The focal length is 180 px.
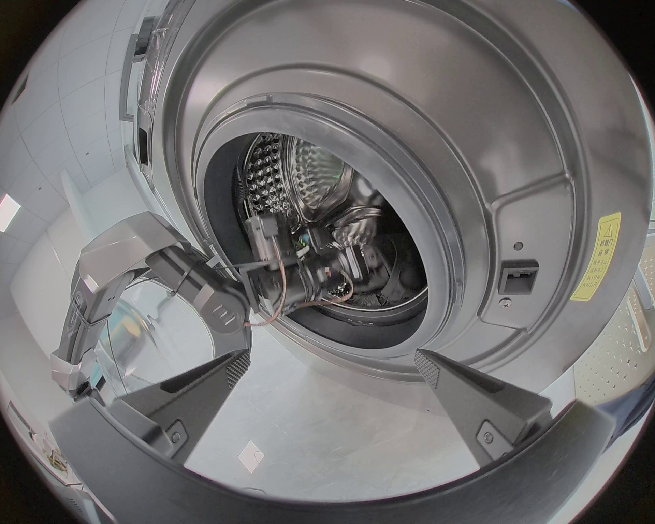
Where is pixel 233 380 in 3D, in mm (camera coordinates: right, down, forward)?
(-50, 65, 77)

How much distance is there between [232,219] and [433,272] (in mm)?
276

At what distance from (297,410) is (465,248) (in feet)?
2.16

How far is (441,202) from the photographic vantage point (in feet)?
0.24

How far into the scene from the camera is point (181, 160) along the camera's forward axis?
166 millimetres

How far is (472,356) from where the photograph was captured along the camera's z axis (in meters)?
0.12

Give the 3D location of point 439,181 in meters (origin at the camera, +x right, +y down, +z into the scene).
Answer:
(0.052, -0.037, 0.069)

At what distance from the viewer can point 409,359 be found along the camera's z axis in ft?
0.64

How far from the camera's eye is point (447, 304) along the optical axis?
0.10 m

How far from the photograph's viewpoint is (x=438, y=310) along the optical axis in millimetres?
113

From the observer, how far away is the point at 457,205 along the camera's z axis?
0.233 feet

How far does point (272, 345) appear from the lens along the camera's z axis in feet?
2.53

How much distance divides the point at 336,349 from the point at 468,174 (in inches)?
11.36

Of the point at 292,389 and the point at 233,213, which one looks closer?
the point at 233,213

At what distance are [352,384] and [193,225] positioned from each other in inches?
20.52

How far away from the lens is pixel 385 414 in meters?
0.37

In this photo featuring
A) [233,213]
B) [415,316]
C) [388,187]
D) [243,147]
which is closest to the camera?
[388,187]

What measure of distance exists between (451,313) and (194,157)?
287 millimetres

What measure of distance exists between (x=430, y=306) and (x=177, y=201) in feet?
1.20

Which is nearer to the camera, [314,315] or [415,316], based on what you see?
[415,316]

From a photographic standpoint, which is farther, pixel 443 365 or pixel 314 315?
pixel 314 315

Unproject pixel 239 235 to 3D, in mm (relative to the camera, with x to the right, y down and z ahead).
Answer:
(-151, -43, 284)

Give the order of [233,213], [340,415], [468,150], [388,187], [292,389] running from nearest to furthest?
1. [468,150]
2. [388,187]
3. [233,213]
4. [340,415]
5. [292,389]
